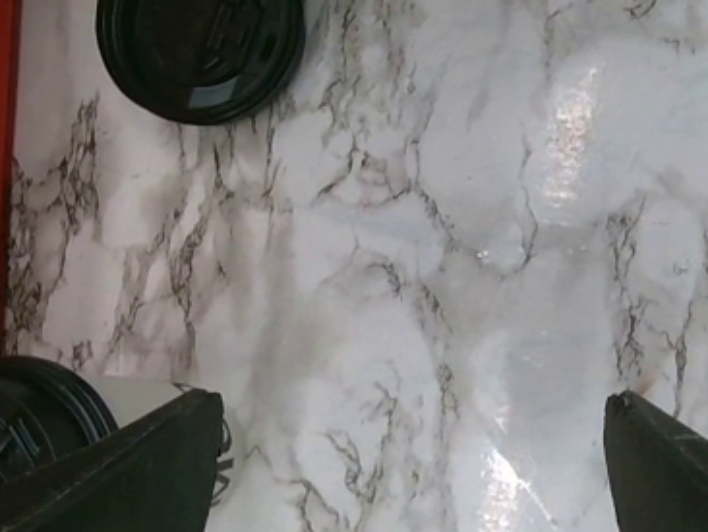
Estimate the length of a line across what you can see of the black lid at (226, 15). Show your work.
True size ~ 9.4 cm
Endpoints: (97, 15), (302, 15)
Size in pixels = 302 - 97 = 205 px
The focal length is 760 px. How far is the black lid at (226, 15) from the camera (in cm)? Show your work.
Distance = focal length * true size / size in pixels = 760 * 9.4 / 205 = 34.8 cm
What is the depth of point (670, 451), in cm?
11.1
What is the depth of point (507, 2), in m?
0.324
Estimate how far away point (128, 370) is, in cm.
36.4
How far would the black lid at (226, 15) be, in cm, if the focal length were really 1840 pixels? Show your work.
Distance = focal length * true size / size in pixels = 1840 * 9.4 / 205 = 84.4 cm
